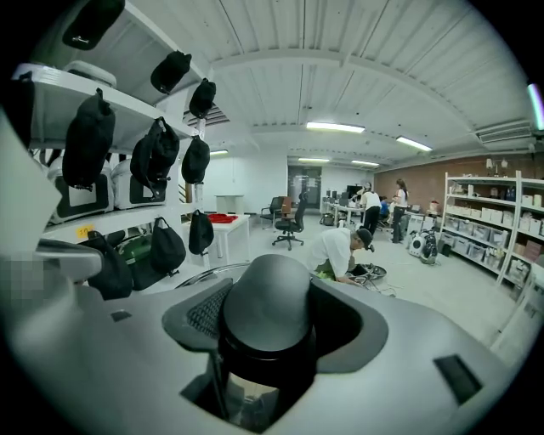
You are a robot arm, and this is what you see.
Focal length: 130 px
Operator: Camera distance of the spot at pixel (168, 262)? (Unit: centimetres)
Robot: ~41.0 cm
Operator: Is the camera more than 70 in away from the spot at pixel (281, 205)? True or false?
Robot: true
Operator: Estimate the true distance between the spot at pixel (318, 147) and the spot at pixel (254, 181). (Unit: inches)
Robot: ~103.5 in
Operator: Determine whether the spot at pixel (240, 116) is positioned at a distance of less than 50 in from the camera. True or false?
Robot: false
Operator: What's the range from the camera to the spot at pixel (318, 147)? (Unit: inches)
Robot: ~163.9 in
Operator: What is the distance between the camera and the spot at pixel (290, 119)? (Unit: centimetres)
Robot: ~262.0 cm
